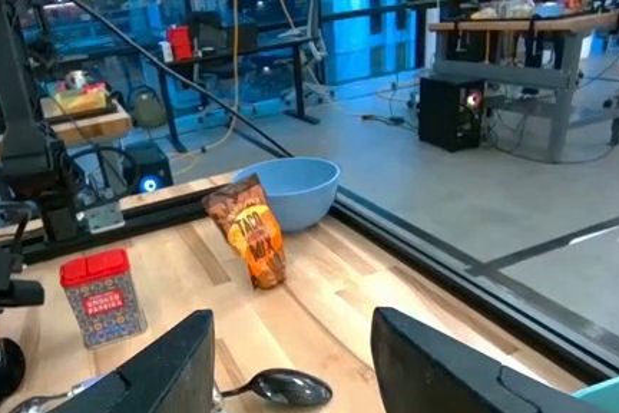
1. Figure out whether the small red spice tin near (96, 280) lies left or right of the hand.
left
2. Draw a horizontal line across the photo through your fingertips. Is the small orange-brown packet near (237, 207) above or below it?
Above.
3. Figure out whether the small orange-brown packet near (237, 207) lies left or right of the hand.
left
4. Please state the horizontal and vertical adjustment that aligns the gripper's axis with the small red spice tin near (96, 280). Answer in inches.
left 6.5; down 4.9
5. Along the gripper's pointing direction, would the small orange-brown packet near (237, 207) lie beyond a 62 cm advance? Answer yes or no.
No.
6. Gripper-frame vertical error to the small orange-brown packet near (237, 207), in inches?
down 3.0
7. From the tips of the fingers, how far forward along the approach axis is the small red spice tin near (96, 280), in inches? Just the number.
12.2
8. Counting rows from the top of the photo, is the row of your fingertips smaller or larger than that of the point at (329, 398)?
Smaller.
